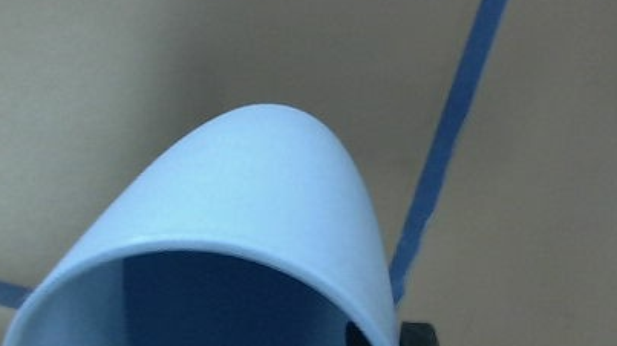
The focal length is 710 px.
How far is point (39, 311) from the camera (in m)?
0.140
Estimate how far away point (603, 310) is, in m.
0.291
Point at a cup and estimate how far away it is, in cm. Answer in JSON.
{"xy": [195, 314], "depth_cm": 20.2}
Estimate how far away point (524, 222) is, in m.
0.284
